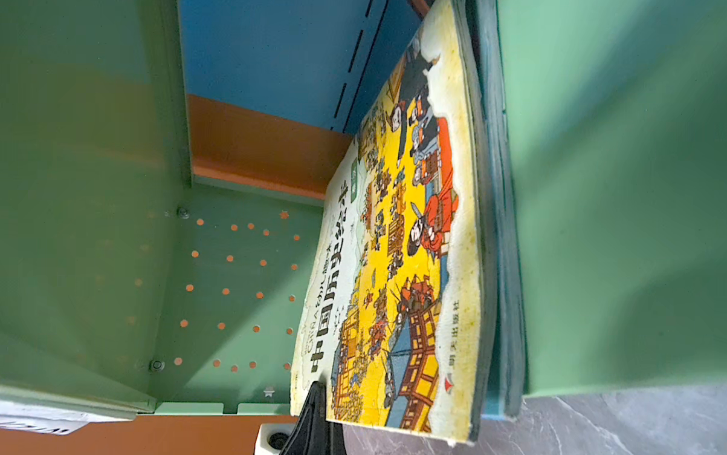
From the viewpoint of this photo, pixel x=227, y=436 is 777mm away.
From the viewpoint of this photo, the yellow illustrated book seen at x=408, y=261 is 192mm away.
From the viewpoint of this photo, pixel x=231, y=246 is 398mm away.
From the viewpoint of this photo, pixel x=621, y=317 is 102mm away.
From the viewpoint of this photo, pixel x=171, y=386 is 336mm away.
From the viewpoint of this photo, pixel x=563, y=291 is 122mm away.
